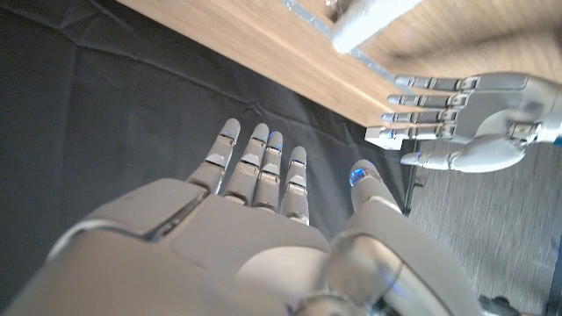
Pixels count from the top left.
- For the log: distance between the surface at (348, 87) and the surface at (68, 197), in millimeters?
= 665
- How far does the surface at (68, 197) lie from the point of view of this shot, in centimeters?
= 40.1
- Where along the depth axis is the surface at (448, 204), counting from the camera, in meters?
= 1.713
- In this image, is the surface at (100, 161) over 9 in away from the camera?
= Yep.
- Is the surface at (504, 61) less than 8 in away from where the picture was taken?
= Nope.
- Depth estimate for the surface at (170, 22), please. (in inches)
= 16.6
